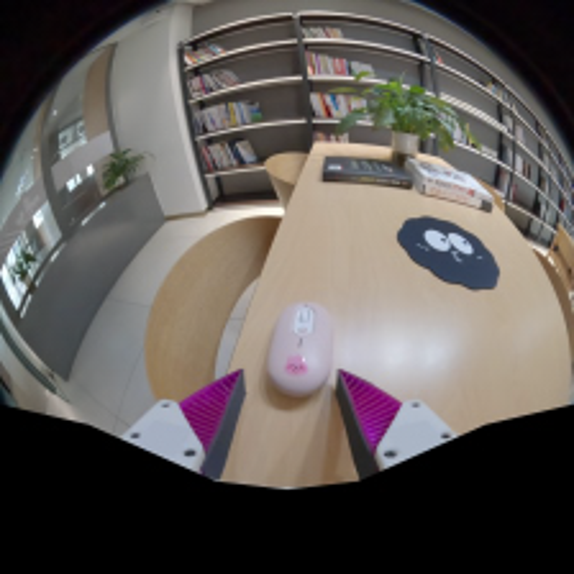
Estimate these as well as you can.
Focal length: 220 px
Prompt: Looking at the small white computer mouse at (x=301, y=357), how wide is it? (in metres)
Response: roughly 0.056 m

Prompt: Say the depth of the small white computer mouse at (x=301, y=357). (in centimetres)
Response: 18.6 cm.

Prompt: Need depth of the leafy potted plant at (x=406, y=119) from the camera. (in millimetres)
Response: 444 mm from the camera.

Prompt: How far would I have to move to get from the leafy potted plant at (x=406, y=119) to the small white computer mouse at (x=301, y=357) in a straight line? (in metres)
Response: ~0.700 m

